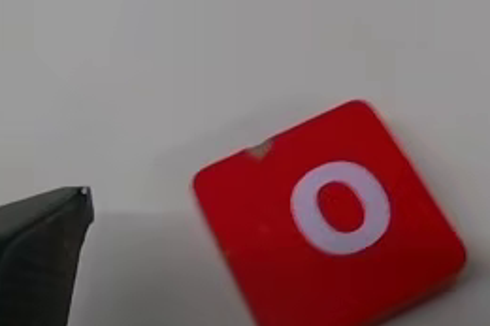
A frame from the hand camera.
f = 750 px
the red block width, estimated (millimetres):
30
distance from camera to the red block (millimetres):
106
